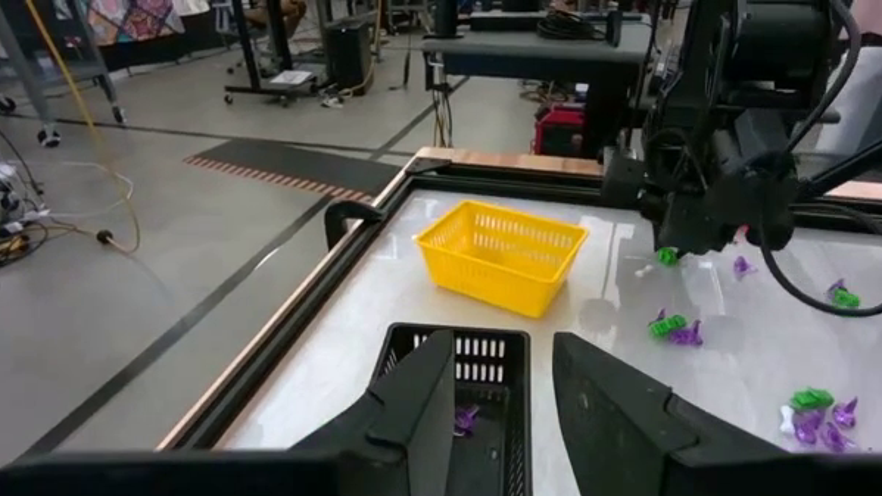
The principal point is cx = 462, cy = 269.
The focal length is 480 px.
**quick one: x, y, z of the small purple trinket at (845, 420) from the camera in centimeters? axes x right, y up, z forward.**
[29.3, -11.5, 36.1]

